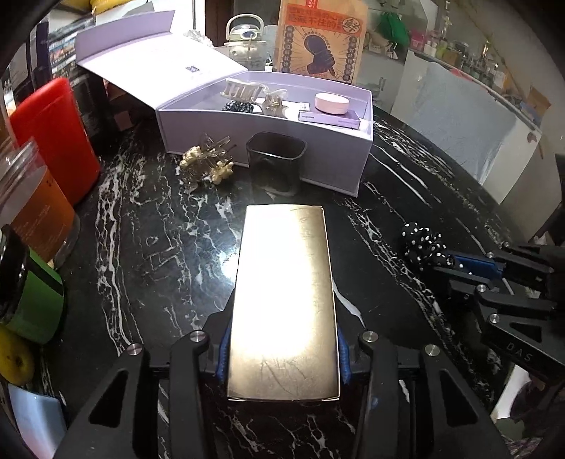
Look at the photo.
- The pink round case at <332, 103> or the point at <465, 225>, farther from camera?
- The pink round case at <332, 103>
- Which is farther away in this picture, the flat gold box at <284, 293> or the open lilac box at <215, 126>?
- The open lilac box
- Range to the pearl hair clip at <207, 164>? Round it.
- 18 cm
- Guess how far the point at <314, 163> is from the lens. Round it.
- 18 cm
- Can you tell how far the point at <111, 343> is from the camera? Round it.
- 10 cm
